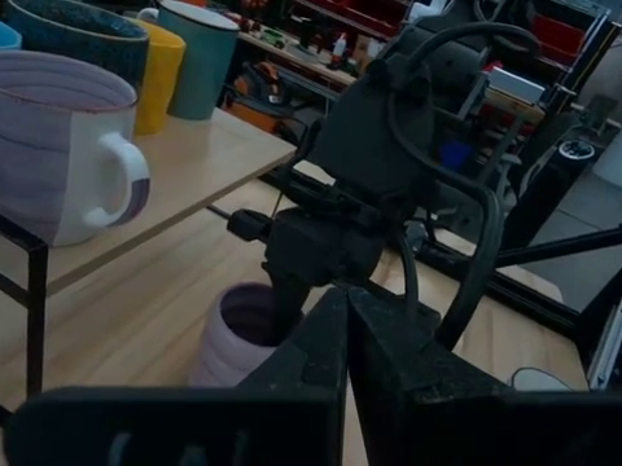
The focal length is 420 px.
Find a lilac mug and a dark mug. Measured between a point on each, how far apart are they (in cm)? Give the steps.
Lilac mug: pixel (64, 166), depth ≈ 23.1 cm
Dark mug: pixel (66, 27), depth ≈ 29.5 cm
Gap in the image plane ≈ 11.6 cm
Depth gap = 29.5 - 23.1 = 6.4 cm
Distance = √(gap in the image plane² + depth gap²) = √(11.6² + 6.4²) = 13.2 cm
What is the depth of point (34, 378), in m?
0.280
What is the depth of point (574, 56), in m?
3.593
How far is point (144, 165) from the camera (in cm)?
24.0
